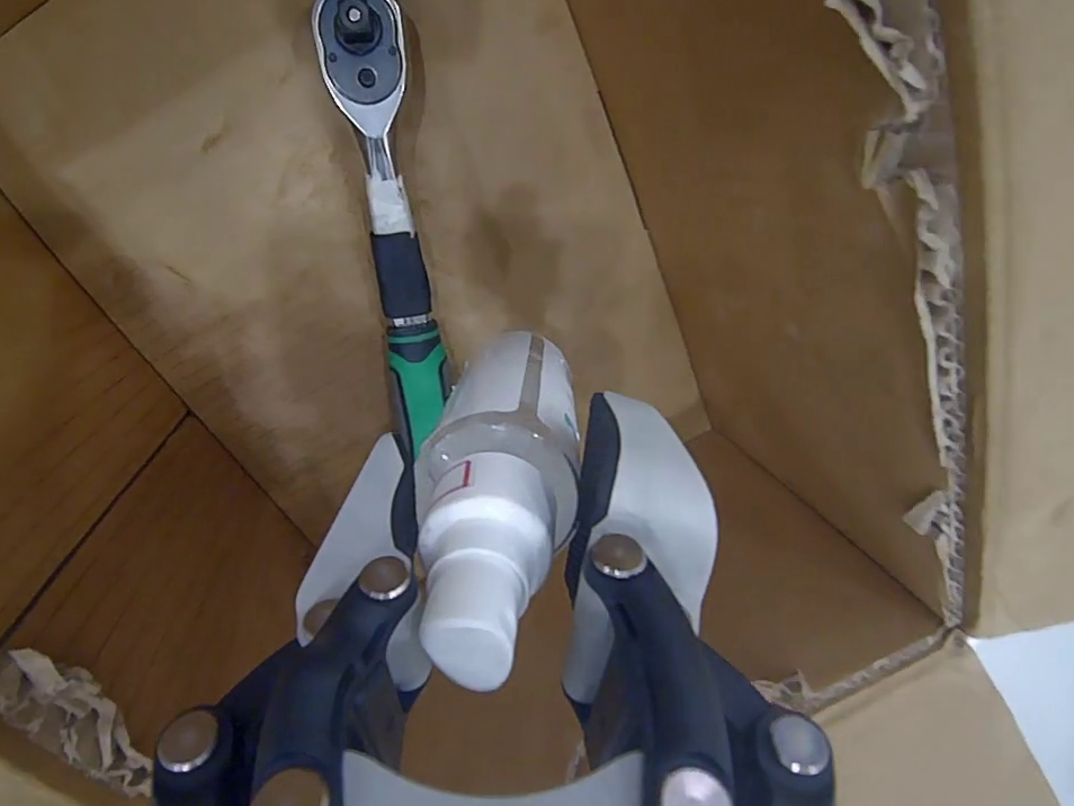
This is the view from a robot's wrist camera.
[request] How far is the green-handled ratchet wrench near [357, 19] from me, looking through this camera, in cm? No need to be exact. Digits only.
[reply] 18
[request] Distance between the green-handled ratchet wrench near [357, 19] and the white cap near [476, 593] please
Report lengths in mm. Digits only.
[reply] 193
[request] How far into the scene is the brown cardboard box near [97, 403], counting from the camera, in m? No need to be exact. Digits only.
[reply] 0.20
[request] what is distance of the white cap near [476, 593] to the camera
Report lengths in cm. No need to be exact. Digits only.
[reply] 8
